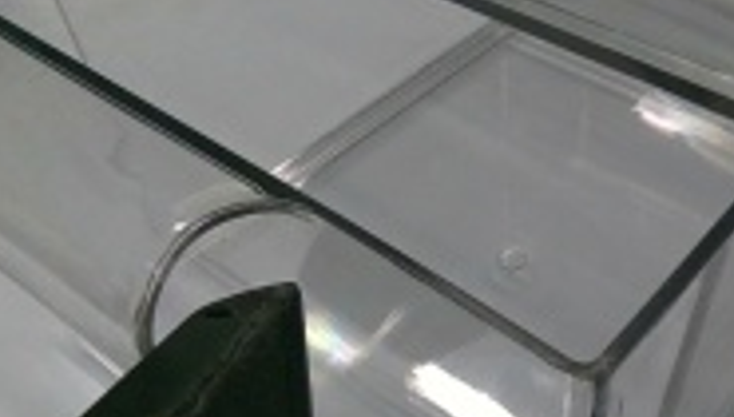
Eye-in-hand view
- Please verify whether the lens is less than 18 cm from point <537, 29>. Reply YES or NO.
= YES
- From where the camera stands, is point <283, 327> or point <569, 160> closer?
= point <283, 327>
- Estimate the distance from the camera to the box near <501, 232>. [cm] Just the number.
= 23.1
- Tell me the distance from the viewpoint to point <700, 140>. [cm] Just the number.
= 24.4
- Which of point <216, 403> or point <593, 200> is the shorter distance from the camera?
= point <216, 403>
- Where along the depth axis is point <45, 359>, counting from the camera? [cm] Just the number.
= 21.9
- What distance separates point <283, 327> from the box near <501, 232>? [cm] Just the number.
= 14.7
